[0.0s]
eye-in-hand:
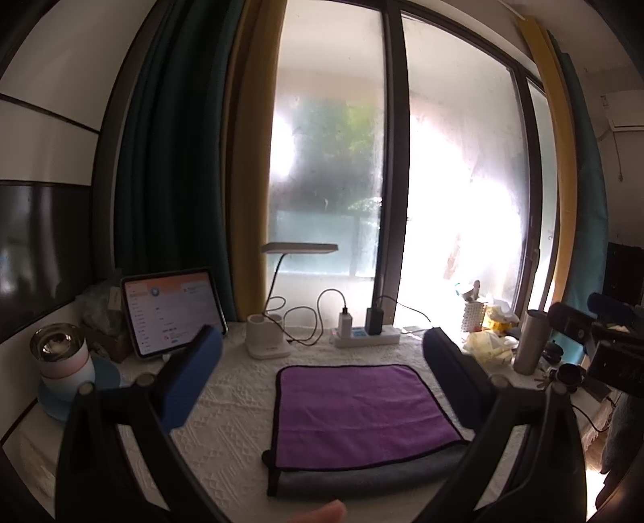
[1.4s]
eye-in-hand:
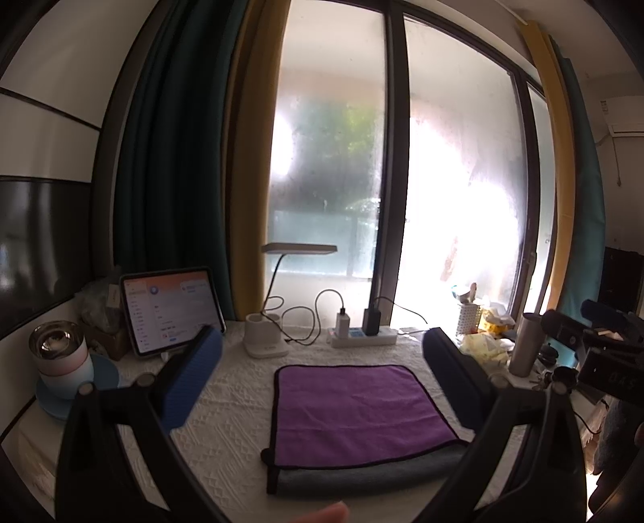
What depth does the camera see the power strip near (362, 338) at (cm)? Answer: 62.2
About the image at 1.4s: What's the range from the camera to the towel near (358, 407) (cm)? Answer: 38.1
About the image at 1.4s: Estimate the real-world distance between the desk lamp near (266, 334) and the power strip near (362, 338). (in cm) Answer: 25.0
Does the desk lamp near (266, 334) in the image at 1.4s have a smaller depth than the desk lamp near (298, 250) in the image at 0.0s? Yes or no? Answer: No.
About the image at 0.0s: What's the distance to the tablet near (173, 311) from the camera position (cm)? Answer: 47.9
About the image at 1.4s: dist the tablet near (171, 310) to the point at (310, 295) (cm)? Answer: 46.4
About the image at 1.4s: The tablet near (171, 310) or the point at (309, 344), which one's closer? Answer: tablet near (171, 310)
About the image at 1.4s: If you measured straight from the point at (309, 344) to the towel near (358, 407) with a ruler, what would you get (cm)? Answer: 26.0
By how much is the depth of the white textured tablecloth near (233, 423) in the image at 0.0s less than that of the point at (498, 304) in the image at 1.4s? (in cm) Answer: 34.2
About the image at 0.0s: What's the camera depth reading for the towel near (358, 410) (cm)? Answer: 36.8
